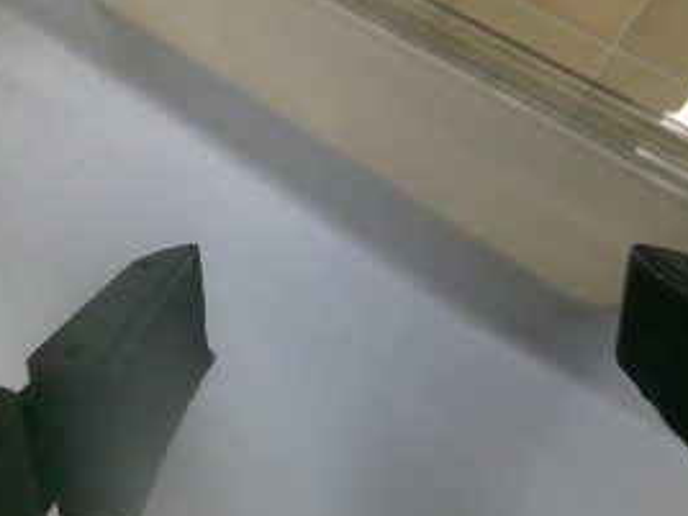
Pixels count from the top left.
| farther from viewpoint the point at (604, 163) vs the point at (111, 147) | The point at (111, 147) |
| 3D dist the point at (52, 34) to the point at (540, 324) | 23.3 cm |
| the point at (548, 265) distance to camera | 18.2 cm |
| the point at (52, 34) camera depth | 24.2 cm |
